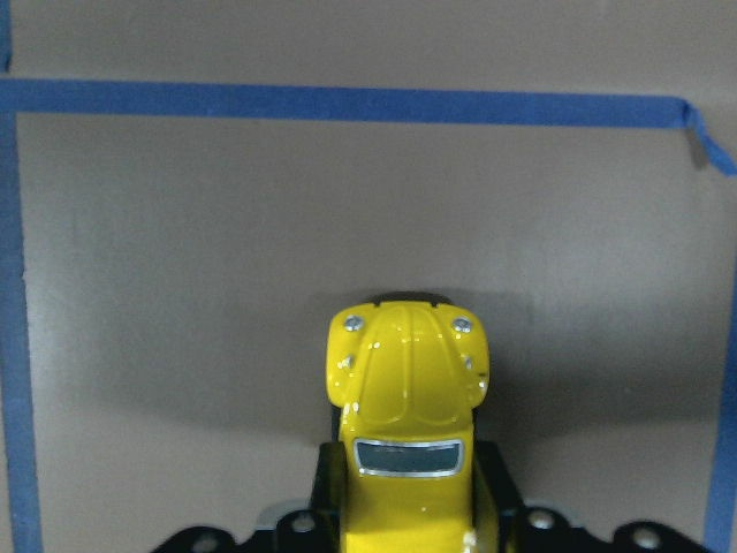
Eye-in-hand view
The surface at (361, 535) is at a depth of 142 millimetres.
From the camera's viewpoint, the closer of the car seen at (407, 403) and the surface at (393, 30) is the car seen at (407, 403).
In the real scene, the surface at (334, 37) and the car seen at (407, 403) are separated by 114 millimetres, point to point.
